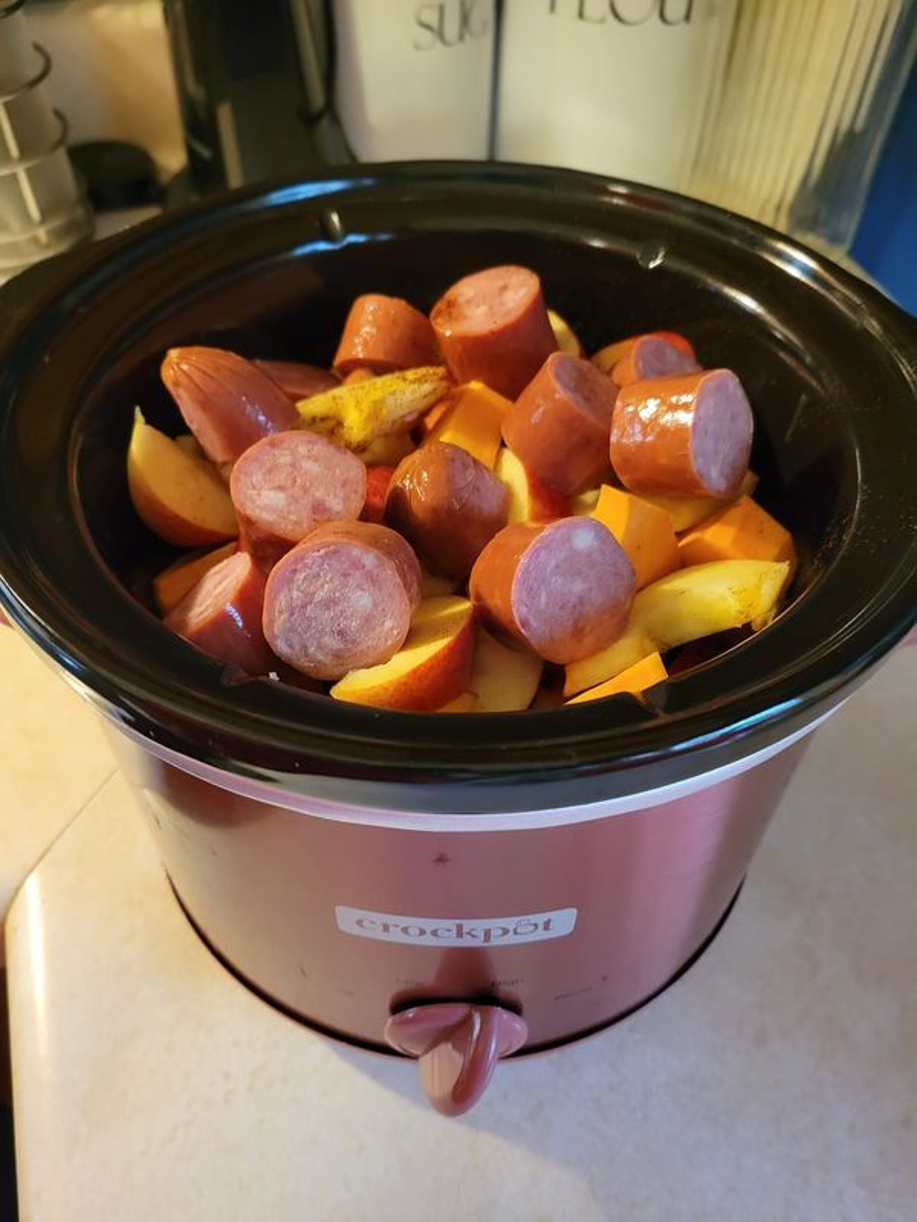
1. From the camera, how far is the browned sausage piece seen at (555, 587)?
(A) 485 mm (B) 2331 mm (C) 221 mm (D) 1063 mm
A
2. Straight-line distance, the crockpot logo text seen at (457, 926) to the orange squash piece seen at (738, 536)?
(A) 152 mm (B) 73 mm
A
3. At what distance from the camera does the orange squash piece seen at (738, 536) appear?
(A) 232 mm (B) 530 mm (C) 351 mm
B
4. Tell me the distance between the camera and the food in pot seen at (463, 506).
(A) 513 mm (B) 256 mm
A
5. Is distance camera to the pink slow cooker base smaller than 200 mm?
(A) No (B) Yes
A
6. Checking: how far is the chopped fruit piece seen at (419, 662) from my camera right now?
(A) 320 mm (B) 476 mm (C) 144 mm (D) 215 mm
B
7. Say the depth of the spot at (460, 475).
(A) 329 mm (B) 799 mm (C) 512 mm (D) 1245 mm
C
8. Estimate depth: the crockpot logo text.
(A) 248 mm (B) 126 mm (C) 486 mm
C
